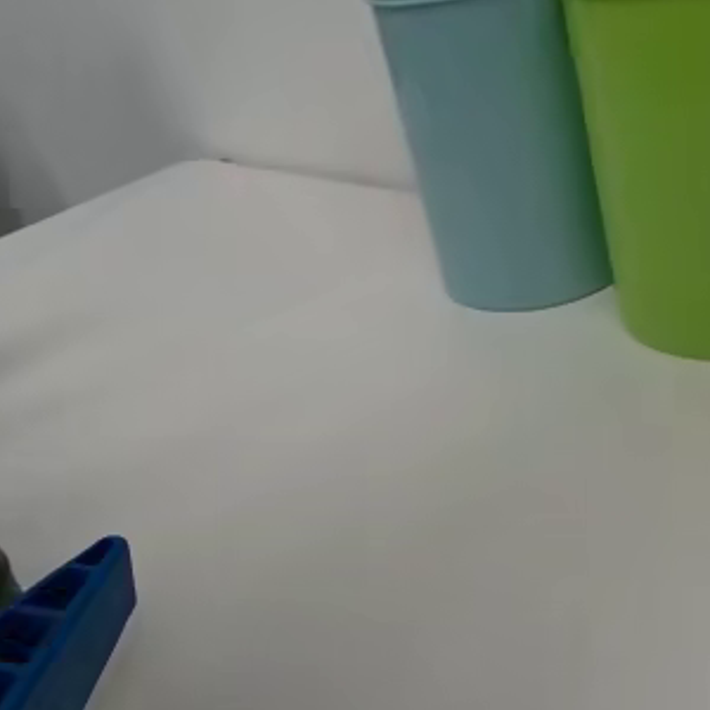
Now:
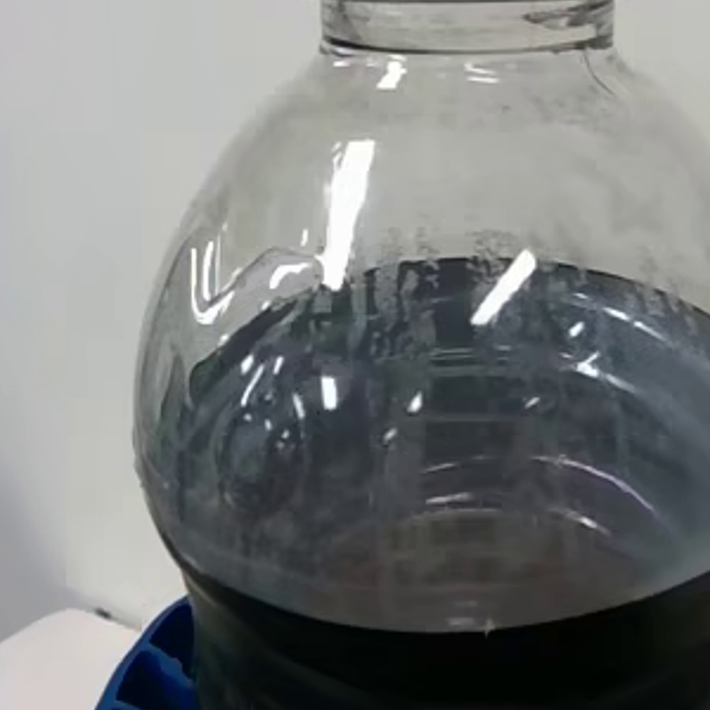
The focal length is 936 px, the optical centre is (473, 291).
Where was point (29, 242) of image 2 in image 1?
out of view
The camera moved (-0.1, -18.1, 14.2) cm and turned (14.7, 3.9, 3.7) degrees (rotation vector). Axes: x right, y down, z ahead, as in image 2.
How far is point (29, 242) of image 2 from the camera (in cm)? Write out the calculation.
In image 1: out of view, so can't triangulate
Estimated depth: about 84.0 cm
